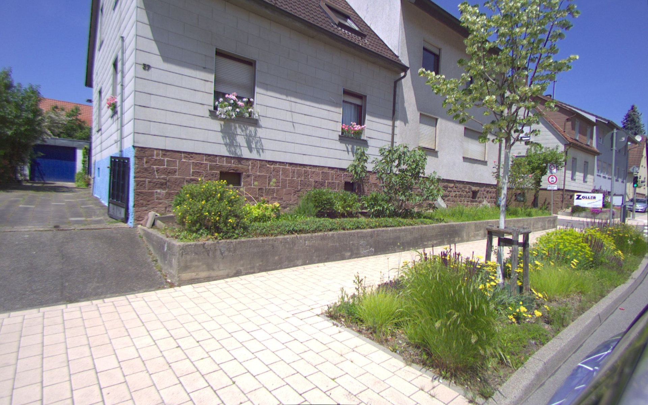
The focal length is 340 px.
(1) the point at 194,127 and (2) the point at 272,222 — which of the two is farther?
(1) the point at 194,127

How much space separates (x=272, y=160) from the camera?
8719mm

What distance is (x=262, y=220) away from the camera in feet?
20.8

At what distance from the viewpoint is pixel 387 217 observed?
9.11m

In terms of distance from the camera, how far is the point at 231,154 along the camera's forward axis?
315 inches

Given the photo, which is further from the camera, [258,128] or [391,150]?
[391,150]

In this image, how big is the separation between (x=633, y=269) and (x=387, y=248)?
485 cm

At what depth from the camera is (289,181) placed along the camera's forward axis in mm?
9055

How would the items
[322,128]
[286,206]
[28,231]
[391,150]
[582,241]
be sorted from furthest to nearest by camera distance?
[391,150]
[322,128]
[286,206]
[582,241]
[28,231]

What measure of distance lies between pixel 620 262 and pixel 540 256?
207cm

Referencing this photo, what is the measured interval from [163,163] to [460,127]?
39.8ft

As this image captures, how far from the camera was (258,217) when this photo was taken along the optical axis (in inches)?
258

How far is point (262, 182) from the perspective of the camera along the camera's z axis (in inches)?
337

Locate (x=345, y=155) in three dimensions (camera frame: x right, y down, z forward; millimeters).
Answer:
(807, -1292, 10369)

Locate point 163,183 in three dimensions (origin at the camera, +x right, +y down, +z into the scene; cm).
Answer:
(-329, -32, 707)

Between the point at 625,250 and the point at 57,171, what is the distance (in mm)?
26799

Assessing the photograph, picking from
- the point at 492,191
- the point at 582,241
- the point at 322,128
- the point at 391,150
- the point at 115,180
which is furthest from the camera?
the point at 492,191

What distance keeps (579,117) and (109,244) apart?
100 ft

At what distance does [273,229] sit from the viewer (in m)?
5.90

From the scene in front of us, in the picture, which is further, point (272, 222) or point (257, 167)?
point (257, 167)

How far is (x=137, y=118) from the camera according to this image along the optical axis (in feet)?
22.0

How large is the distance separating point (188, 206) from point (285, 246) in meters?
1.70

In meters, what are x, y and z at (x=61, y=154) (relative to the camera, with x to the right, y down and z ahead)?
(-15.85, -2.63, 20.56)
